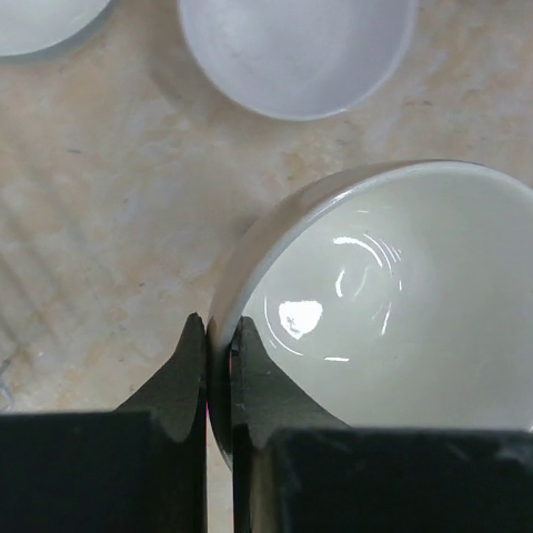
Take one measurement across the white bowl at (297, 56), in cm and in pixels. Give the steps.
Physical span ≈ 10.0 cm
Edges: (197, 59), (400, 59)
Span in pixels = 400 − 197 = 203 px
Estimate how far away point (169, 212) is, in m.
0.278
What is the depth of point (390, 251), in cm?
18.0
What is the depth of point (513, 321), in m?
0.159
